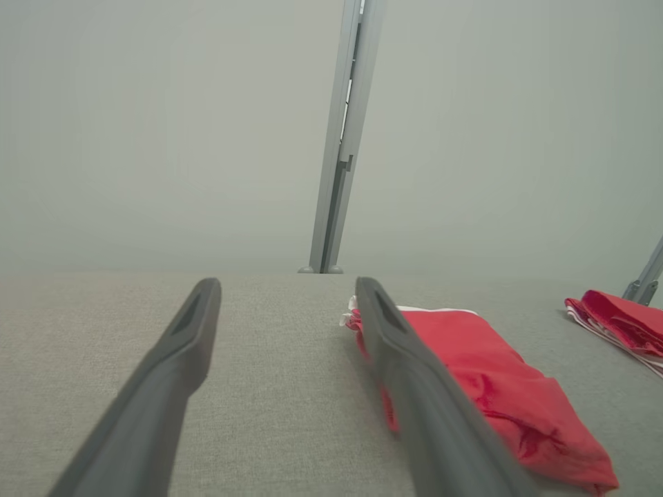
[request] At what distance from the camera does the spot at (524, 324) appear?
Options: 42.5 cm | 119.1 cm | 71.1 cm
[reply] 42.5 cm
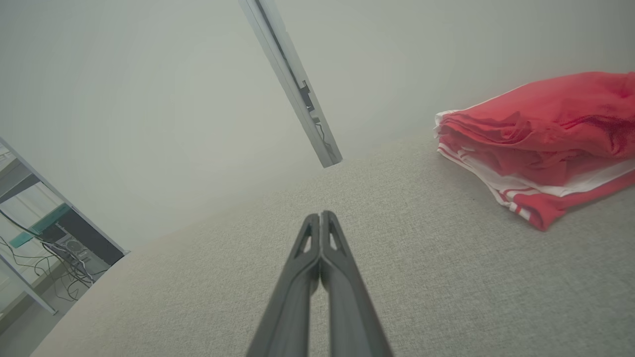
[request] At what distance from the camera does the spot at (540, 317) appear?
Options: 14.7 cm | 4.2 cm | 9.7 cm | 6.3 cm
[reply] 14.7 cm
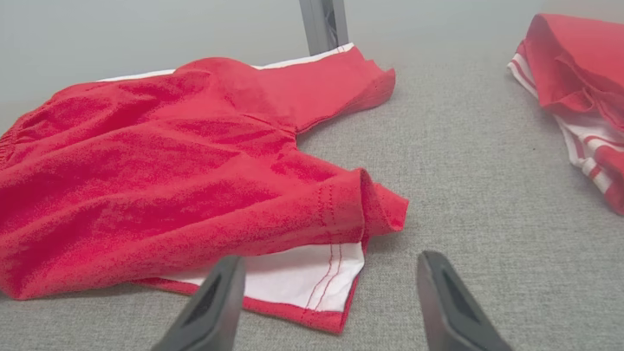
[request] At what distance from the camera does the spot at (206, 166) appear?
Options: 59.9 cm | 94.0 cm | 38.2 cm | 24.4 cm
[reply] 24.4 cm
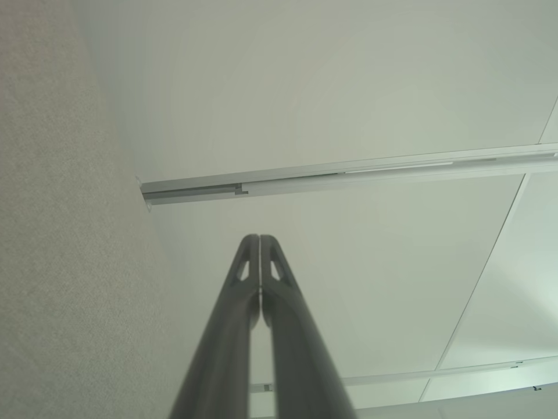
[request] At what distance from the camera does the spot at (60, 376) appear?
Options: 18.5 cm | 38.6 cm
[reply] 18.5 cm
